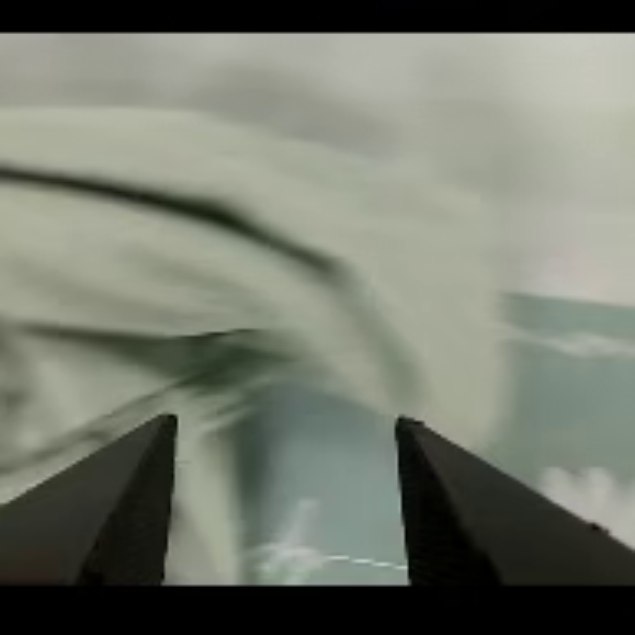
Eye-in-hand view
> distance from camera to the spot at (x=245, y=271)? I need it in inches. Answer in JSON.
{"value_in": 14.1}
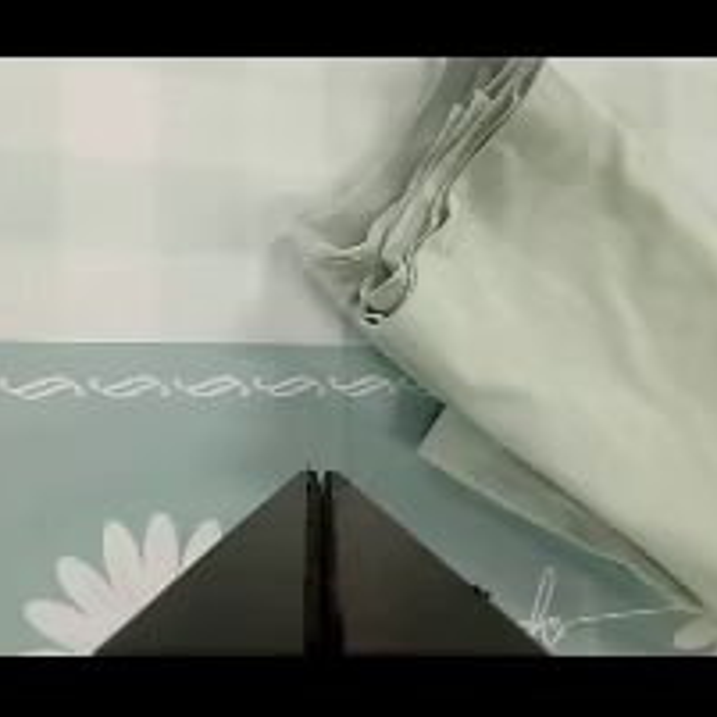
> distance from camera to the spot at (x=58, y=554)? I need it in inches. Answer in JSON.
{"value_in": 13.3}
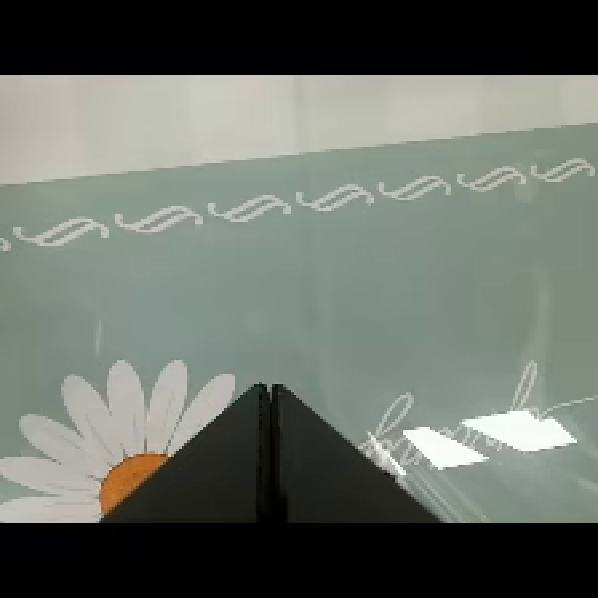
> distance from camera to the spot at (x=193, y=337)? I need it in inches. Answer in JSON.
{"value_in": 10.3}
